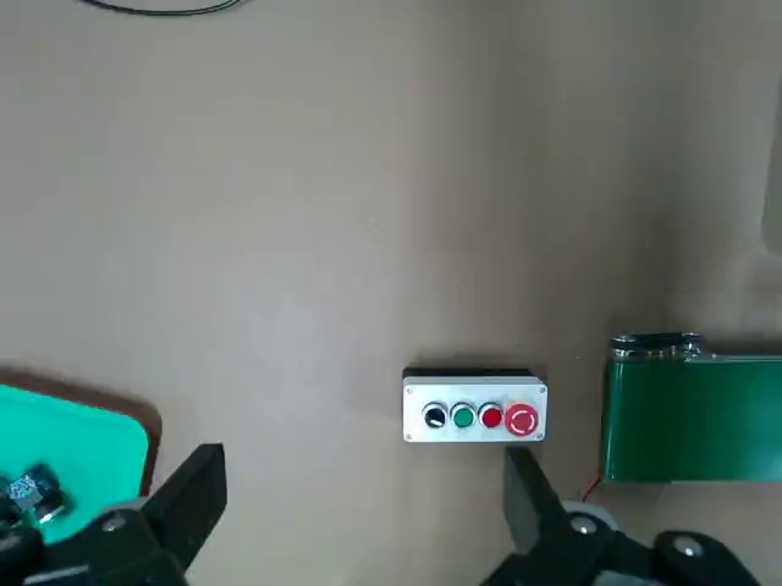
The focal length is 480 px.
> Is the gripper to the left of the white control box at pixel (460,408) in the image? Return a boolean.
true
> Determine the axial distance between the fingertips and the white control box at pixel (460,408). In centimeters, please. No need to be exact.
Still 39 centimeters.
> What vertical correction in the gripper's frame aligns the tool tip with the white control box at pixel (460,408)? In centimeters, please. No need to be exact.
Move the gripper 13 centimeters down.
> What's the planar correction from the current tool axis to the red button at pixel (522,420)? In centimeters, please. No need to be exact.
You'd move 15 centimeters right and 14 centimeters down.
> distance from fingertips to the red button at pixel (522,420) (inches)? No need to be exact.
17 inches away.
